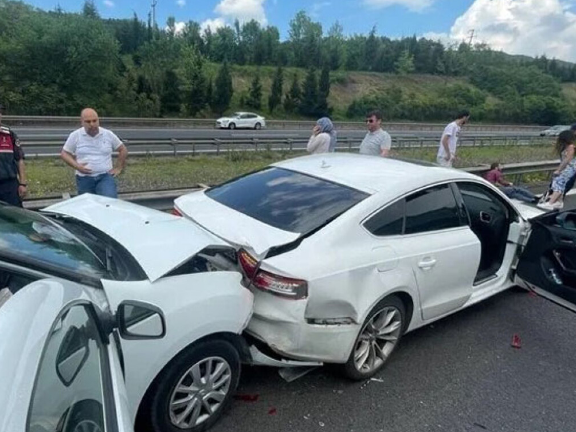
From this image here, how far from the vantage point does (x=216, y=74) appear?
4757cm

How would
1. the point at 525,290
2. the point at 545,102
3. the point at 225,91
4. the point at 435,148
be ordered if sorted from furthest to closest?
the point at 545,102, the point at 225,91, the point at 435,148, the point at 525,290

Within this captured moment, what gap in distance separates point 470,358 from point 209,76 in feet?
153

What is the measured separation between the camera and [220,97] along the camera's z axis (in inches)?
1765

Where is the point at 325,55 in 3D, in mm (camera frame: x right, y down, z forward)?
(6876, -29471, 75844)

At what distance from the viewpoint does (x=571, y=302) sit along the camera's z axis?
138 inches

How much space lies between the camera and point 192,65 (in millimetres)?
43346

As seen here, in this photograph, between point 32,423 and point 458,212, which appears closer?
point 32,423

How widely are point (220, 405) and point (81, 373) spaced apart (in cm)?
130

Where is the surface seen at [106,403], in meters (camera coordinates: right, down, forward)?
(-0.63, 0.65, 1.39)

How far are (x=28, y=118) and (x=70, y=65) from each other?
12116 mm

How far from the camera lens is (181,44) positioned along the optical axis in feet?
151

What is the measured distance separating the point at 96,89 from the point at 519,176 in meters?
34.9

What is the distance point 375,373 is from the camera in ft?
9.99

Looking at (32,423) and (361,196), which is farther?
(361,196)

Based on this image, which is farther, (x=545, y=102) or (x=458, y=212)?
(x=545, y=102)

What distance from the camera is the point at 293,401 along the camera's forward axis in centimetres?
272

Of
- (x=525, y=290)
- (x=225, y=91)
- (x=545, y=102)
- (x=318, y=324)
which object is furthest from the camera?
(x=545, y=102)

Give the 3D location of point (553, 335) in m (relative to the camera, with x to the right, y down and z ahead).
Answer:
(2.40, 1.09, 3.80)

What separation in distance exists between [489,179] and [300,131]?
1031 inches

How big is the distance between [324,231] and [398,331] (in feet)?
3.41

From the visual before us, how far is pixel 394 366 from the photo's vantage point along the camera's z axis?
3.18 m

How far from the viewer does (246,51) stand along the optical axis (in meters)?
73.2
